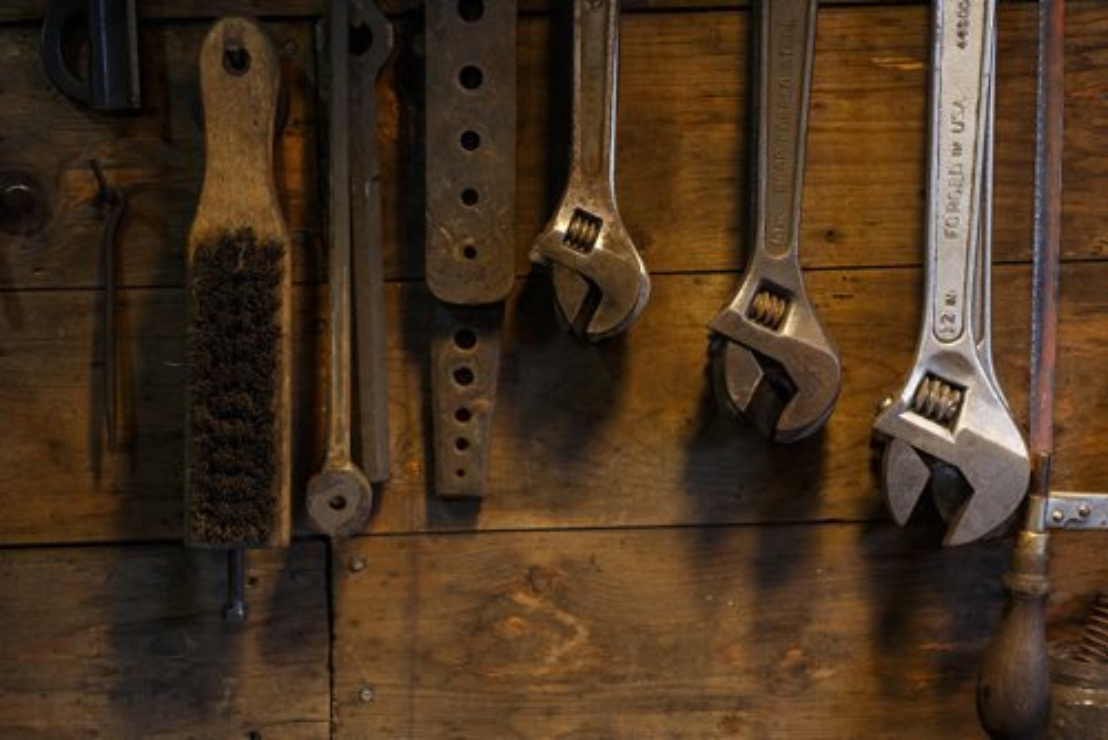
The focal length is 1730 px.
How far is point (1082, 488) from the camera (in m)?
0.869
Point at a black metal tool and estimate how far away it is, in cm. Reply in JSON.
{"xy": [109, 297], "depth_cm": 85.2}
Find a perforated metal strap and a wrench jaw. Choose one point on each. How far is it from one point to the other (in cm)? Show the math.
Perforated metal strap: at (464, 395), depth ~ 85.1 cm
Wrench jaw: at (958, 457), depth ~ 81.5 cm
Difference in the image plane ~ 23.6 cm
Depth difference = 85.1 - 81.5 = 3.6 cm
Straight-line distance = sqrt(difference in the image plane**2 + depth difference**2) = sqrt(23.6**2 + 3.6**2) = 23.9 cm
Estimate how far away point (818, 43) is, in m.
0.852
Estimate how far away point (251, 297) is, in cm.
80.9
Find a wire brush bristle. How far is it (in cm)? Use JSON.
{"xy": [233, 388], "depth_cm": 81.1}
